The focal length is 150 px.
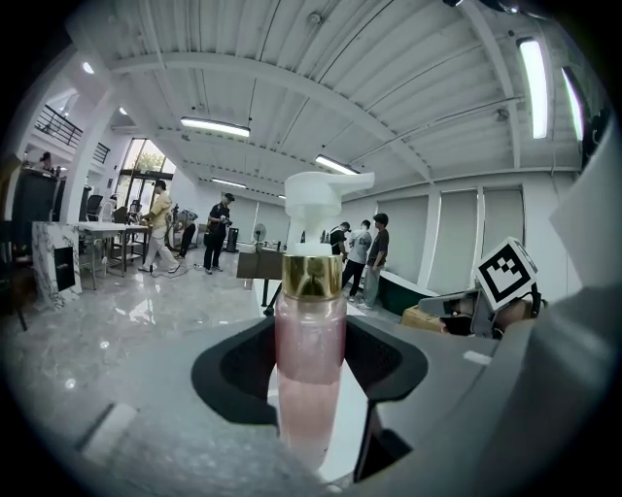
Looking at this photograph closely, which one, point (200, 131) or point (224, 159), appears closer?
point (200, 131)

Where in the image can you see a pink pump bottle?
[310,359]

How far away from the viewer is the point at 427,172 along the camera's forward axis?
2.40 metres

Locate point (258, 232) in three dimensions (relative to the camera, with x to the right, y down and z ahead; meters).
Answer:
(-2.079, -0.506, 5.711)

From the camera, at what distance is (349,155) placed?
9.213 ft

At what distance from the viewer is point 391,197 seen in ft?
12.15

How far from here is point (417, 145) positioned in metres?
1.93

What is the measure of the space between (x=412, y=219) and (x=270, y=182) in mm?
4672

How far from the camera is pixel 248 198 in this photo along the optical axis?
5.54 meters

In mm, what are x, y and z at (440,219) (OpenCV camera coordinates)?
(2812, -542, 2521)

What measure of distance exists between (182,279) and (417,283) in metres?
4.75

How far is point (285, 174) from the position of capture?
431.3 cm

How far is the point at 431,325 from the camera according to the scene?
1.18m

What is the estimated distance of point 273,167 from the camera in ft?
12.95

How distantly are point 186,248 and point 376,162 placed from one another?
5.38 metres

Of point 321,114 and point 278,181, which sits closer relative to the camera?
point 321,114

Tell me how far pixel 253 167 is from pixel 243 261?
319.9 centimetres

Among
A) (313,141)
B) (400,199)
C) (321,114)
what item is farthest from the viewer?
(400,199)
